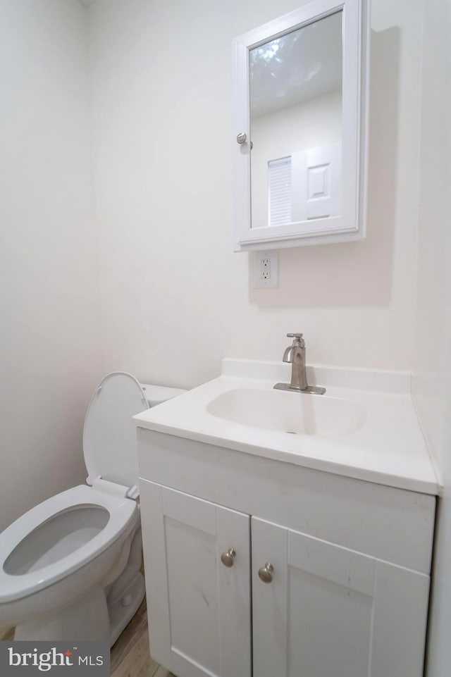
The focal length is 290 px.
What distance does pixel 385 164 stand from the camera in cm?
81

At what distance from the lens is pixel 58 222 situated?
1216 millimetres

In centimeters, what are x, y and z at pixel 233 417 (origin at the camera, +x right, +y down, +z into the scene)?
(2, 24, 90)

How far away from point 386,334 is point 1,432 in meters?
1.33

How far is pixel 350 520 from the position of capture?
1.67 ft

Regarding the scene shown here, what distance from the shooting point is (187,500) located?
2.24ft

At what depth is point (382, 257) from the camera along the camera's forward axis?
840 millimetres

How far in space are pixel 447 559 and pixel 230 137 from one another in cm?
120

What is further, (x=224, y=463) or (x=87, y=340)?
(x=87, y=340)

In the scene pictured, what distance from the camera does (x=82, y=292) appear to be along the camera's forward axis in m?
1.33

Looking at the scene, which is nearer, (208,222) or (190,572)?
(190,572)

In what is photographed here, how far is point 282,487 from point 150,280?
3.18 ft

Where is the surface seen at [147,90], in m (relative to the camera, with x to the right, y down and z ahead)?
(-0.31, -0.98, 1.16)

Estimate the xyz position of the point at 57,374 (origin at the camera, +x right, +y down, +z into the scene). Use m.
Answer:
(-0.71, 0.15, 1.24)

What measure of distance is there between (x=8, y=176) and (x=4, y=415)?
2.80 ft

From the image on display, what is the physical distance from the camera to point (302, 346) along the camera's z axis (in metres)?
0.88

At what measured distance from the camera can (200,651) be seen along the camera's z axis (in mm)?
732

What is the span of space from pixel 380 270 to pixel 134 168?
41.1 inches

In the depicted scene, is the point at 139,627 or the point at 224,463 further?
the point at 139,627

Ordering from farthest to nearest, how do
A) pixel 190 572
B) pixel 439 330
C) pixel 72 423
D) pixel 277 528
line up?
pixel 72 423 > pixel 190 572 > pixel 277 528 > pixel 439 330

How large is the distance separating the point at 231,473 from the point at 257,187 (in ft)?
2.75

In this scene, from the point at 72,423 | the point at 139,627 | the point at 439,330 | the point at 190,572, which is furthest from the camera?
the point at 72,423

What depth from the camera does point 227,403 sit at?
904mm
